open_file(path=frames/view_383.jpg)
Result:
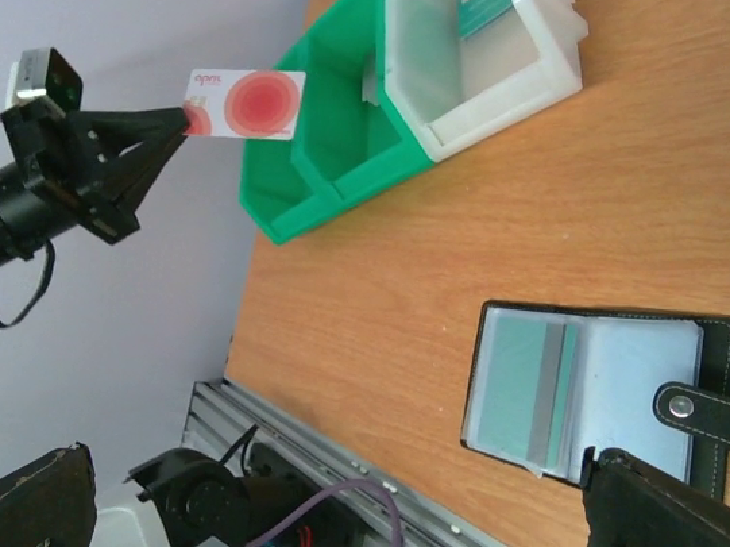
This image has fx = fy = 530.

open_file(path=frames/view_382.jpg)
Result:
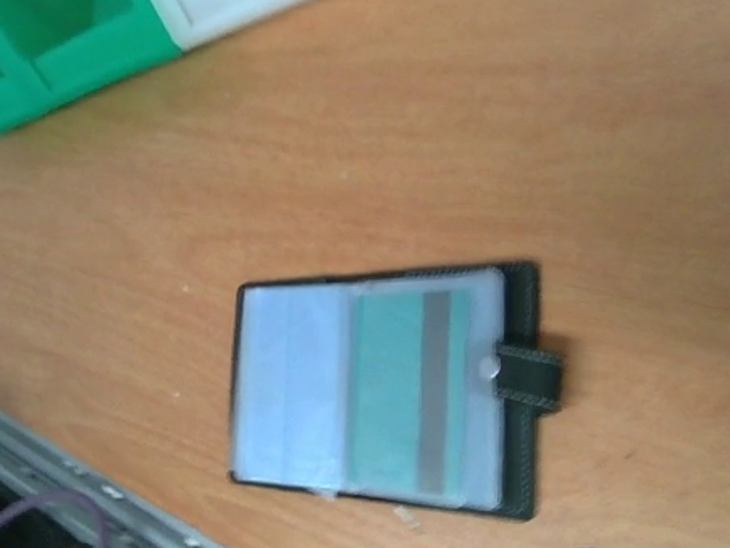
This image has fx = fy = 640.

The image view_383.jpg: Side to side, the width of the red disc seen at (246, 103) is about 5 centimeters.
